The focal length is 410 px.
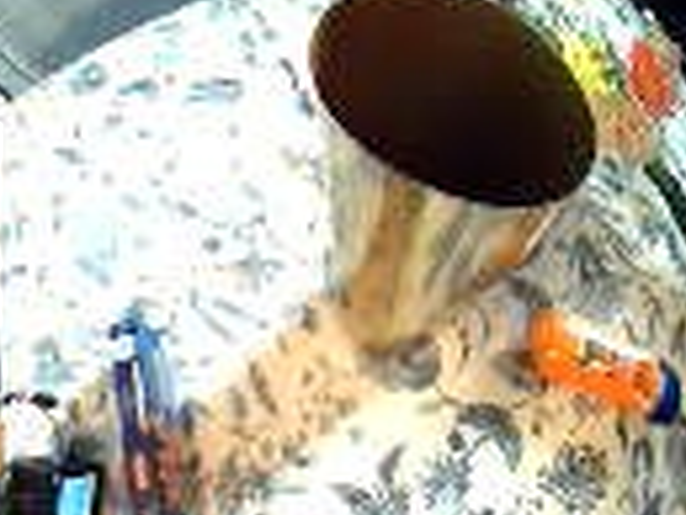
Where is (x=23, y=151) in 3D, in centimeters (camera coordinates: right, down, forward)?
(-41.1, -18.6, 48.4)

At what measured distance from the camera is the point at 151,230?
0.429 meters

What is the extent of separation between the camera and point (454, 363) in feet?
1.281

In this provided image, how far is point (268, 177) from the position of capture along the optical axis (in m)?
0.454

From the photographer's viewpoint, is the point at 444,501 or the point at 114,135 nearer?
the point at 444,501

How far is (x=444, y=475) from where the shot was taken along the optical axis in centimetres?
35.7

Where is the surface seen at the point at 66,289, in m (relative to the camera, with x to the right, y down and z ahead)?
(-0.300, 0.021, 0.402)

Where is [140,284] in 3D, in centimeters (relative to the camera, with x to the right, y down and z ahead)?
(-20.3, 2.1, 40.5)

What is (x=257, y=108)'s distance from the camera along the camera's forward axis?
489 mm

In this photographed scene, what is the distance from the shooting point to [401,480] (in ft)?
1.155

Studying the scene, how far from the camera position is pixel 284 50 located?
527 mm

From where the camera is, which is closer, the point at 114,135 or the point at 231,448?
the point at 231,448

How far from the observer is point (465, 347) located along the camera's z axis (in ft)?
1.301

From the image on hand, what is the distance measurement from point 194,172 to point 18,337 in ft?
0.936

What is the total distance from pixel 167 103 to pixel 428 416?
0.444 meters

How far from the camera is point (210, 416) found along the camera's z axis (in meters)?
0.358

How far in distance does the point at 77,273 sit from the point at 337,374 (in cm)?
30.2

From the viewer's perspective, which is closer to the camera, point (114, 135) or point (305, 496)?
point (305, 496)

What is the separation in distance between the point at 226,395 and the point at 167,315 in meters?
0.102

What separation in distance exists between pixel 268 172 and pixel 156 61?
0.799 feet

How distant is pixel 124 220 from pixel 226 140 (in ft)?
0.474
